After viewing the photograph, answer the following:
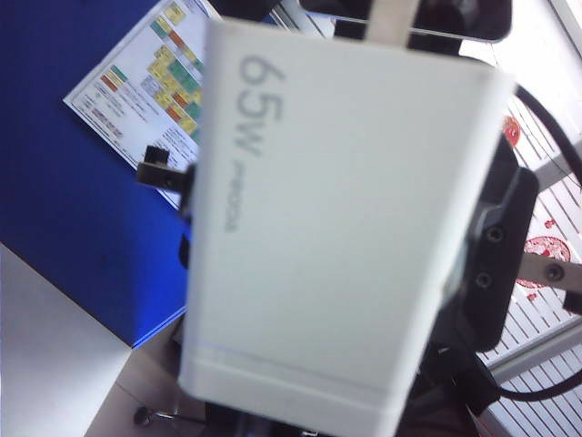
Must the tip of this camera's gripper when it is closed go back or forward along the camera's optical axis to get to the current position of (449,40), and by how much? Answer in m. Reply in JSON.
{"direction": "forward", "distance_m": 0.054}

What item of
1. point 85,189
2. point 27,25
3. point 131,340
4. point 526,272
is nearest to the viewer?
point 526,272

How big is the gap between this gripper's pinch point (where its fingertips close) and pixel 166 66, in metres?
0.497

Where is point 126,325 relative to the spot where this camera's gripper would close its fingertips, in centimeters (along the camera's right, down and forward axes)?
(-26.6, 13.1, 56.8)

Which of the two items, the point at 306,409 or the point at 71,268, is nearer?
the point at 306,409

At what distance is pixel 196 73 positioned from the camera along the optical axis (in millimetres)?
510

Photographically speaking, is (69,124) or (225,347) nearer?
(225,347)

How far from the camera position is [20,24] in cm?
50.0

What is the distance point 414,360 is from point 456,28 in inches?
4.59

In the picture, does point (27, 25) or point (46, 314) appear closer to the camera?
point (27, 25)

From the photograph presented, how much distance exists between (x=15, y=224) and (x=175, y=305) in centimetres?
25.9

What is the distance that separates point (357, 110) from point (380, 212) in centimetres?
1.7

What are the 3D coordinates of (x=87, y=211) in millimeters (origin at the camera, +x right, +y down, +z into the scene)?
(-300, -11, 590)

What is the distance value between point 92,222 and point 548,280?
592 millimetres

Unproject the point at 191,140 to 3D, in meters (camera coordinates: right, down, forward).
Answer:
(-0.141, -0.103, 0.542)

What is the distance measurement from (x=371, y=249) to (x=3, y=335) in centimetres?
62.9

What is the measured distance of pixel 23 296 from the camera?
0.591 metres

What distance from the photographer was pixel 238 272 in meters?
0.075

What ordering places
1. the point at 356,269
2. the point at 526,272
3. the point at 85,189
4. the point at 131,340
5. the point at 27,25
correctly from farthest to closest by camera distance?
the point at 131,340 > the point at 85,189 > the point at 27,25 > the point at 526,272 > the point at 356,269

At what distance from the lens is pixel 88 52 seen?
1.669ft

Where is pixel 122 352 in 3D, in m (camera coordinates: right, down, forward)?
(-0.283, 0.213, 0.665)

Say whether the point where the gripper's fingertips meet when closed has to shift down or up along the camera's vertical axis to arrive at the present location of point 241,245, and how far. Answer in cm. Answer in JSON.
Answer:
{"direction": "up", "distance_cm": 3.3}

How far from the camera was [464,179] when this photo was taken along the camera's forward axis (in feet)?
0.206

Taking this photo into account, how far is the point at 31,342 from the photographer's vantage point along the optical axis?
56.0 cm

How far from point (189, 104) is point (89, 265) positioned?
295 mm

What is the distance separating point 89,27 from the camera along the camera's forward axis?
0.498 meters

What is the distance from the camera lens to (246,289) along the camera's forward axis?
77 mm
